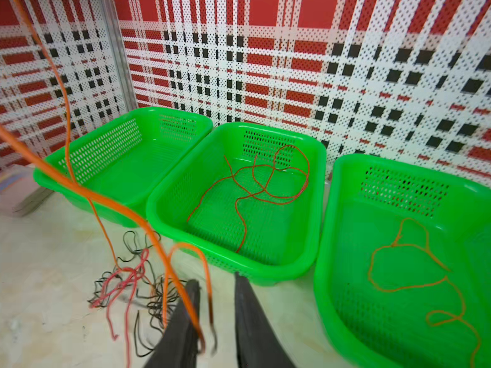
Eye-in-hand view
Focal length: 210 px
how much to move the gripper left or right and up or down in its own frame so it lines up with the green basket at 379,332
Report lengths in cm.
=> Move the gripper 21.9 cm right and 21.5 cm down.
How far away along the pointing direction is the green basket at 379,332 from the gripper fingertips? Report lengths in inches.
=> About 3.9 in, forward only.
